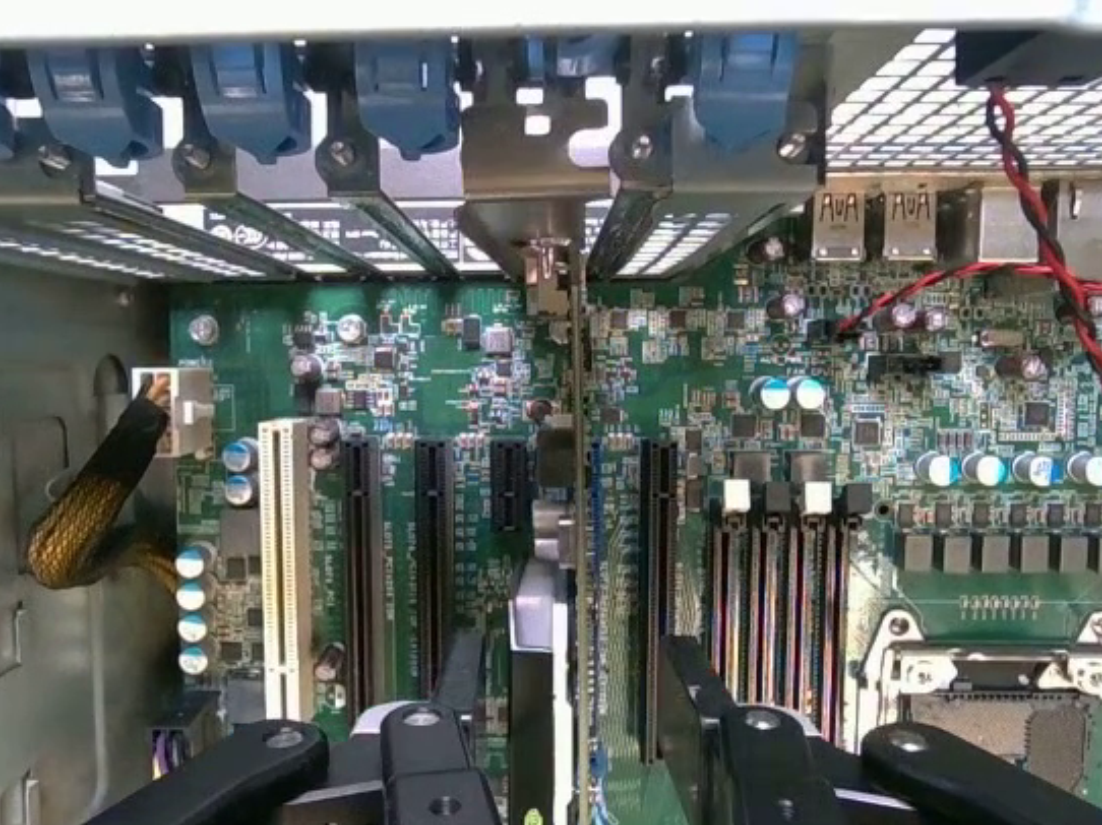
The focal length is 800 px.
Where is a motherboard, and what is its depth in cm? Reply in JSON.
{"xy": [897, 523], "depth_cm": 21.8}
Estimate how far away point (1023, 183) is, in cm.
10.4
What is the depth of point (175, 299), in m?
0.221
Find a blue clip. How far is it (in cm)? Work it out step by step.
Pixel: (251, 86)
Endpoints: (202, 111), (304, 91)
Apparent span = √((304 - 202)² + (111 - 91)²) = 104 px
True span ≈ 1.3 cm
Depth = focal length · true span / apparent span = 800 · 1.3 / 104 = 10.0 cm
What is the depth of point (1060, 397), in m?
0.214
